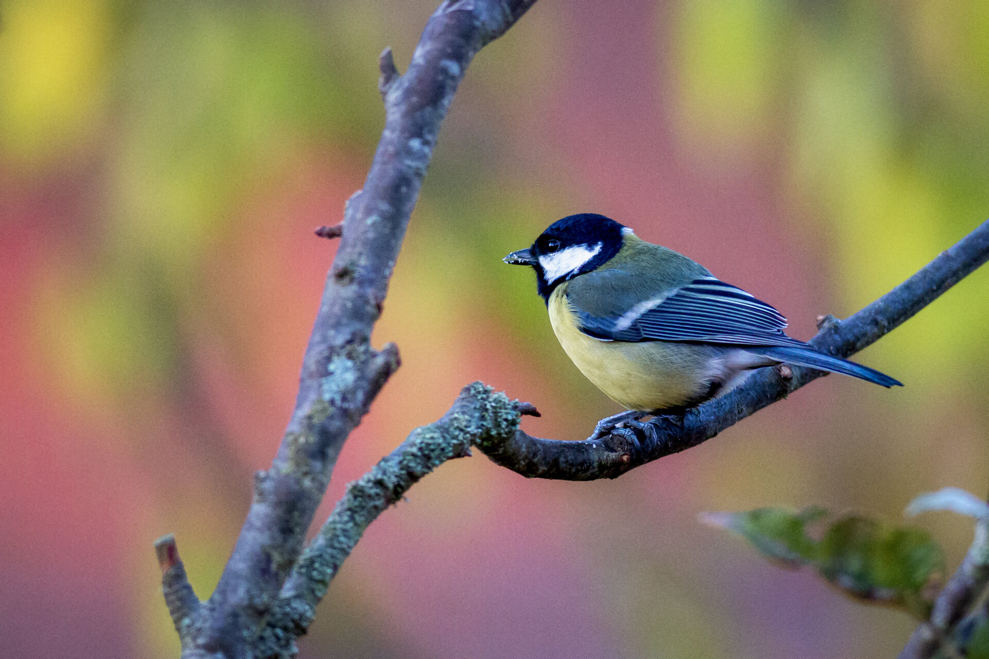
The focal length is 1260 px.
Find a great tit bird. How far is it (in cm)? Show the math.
Position in the image: (658, 320)
Endpoints: (507, 258), (901, 385)
Apparent size = √((901 - 507)² + (385 - 258)²) = 414 px
Real size ≈ 13.3 cm
Depth = focal length × real size / apparent size = 1260 × 13.3 / 414 = 40.5 cm
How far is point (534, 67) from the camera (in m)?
0.52
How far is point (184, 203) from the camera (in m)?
0.48
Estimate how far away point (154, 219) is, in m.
0.48
